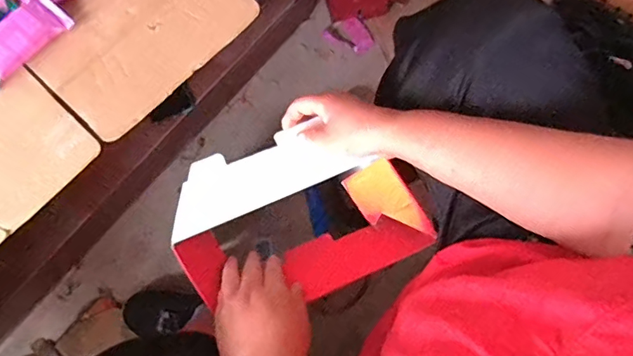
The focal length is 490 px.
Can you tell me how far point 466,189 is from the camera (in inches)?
18.10

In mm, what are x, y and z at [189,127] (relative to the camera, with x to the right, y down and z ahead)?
(-226, -91, 869)

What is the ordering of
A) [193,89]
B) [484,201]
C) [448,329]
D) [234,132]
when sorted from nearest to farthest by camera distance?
[448,329], [484,201], [193,89], [234,132]

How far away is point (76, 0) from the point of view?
0.487 metres

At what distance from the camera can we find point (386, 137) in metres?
0.481

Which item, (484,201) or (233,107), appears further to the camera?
(233,107)

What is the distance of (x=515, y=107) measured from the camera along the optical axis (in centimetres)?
46.2

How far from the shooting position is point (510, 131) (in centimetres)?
43.5

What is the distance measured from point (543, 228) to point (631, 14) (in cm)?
42.0

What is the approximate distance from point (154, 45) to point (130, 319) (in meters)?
0.521

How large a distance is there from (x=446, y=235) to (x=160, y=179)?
0.610m

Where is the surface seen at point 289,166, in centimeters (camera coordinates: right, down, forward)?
(-3.1, -1.3, 55.6)

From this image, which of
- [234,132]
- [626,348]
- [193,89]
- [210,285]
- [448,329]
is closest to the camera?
[626,348]

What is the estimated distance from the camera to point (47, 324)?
0.866m

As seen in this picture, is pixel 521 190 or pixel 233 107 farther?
pixel 233 107

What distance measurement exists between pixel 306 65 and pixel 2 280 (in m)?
0.654

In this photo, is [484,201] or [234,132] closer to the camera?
[484,201]

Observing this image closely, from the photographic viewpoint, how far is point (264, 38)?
88.6 centimetres

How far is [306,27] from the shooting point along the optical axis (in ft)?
3.233

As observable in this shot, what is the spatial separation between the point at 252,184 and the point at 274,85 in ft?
1.552

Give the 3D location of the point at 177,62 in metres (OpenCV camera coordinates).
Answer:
(-0.147, -0.122, 0.517)

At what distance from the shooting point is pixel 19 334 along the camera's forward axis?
0.862 m

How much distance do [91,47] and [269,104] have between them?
51.3cm
